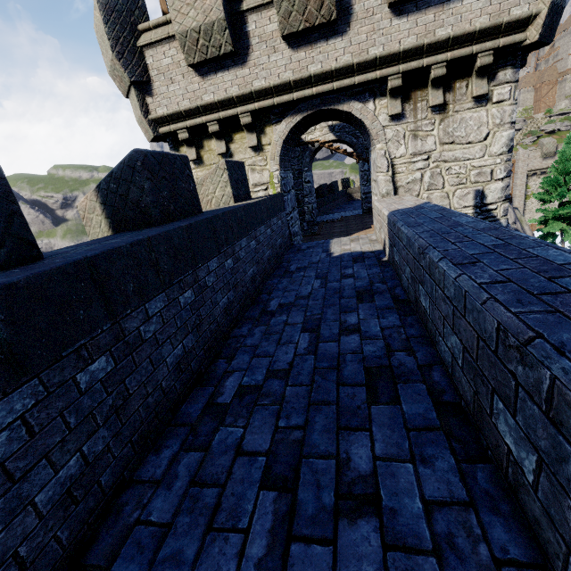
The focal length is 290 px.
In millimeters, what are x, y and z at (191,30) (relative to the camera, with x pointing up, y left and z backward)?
(6263, 2314, -7020)

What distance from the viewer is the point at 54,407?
1.77 m

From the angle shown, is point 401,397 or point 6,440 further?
point 401,397

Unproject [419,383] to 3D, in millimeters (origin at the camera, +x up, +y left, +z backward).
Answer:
(-900, -1236, -2629)

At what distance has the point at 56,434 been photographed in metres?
1.76

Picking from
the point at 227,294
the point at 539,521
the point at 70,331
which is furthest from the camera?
the point at 227,294

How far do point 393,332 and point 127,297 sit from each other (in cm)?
295

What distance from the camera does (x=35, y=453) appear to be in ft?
5.39

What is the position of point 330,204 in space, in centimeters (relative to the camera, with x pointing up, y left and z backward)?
(595, -332, -2103)

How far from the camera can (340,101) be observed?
774cm

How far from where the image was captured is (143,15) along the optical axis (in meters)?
7.68

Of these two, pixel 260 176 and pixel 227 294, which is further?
pixel 260 176

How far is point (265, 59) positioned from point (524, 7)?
228 inches

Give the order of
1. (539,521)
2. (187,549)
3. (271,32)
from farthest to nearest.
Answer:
(271,32)
(187,549)
(539,521)

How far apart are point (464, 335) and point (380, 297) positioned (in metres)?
2.35

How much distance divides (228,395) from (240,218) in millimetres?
3228

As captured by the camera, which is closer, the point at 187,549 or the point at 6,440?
the point at 6,440

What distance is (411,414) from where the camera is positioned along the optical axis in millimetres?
2332

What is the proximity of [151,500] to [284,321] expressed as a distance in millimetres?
2658

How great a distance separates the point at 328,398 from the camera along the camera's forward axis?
2.65m

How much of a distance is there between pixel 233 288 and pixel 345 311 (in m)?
1.79

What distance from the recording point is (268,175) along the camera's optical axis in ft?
29.0

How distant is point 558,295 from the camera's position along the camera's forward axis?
5.52 feet
